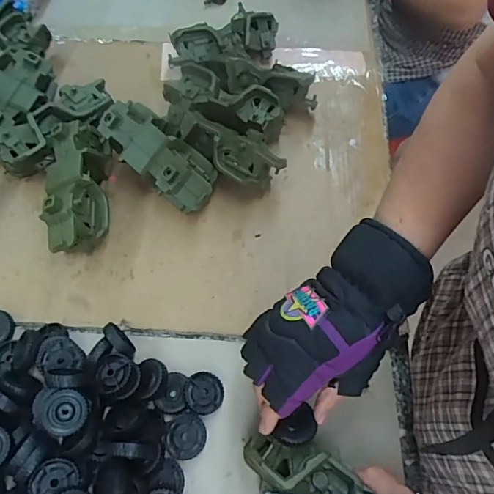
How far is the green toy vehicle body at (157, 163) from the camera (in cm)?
59.9
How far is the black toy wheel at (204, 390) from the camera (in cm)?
48.8
